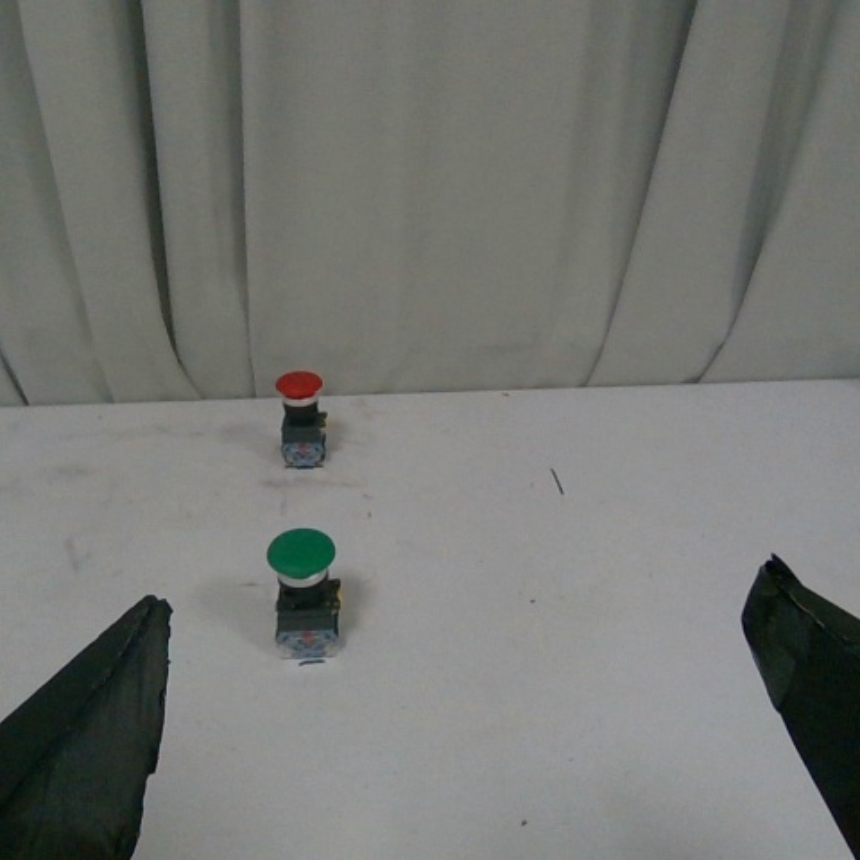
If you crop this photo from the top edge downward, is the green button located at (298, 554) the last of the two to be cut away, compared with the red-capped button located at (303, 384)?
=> Yes.
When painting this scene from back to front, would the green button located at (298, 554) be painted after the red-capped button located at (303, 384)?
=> Yes.
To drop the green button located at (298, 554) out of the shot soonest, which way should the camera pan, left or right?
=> Right.
